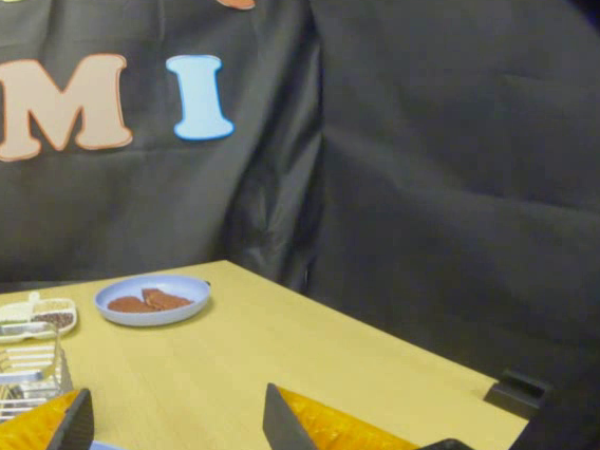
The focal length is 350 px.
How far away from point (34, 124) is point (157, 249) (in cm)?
51.4

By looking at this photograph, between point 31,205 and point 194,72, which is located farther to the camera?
point 194,72

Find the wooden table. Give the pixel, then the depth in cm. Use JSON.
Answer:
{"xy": [216, 372], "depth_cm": 33.4}

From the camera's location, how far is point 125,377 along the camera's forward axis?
0.302m

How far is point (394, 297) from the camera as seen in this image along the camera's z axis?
0.941m

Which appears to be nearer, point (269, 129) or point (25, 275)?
point (25, 275)

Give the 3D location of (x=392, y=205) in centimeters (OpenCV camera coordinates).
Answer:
(26.3, -6.5, 94.8)

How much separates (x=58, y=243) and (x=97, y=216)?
13.3 cm

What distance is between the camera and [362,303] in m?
1.011

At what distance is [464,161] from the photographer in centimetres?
80.2

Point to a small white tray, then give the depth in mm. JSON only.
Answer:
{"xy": [29, 313], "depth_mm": 410}

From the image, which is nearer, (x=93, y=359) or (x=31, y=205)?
(x=93, y=359)

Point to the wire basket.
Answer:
(17, 378)

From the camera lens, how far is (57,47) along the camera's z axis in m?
0.652

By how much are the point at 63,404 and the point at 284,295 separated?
1.631ft

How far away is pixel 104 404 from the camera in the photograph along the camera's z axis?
0.815ft

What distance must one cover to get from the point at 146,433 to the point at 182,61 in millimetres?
1008

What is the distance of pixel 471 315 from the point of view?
2.563 ft

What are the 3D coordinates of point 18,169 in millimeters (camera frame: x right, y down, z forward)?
(-670, -185, 638)

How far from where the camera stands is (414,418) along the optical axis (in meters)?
0.259
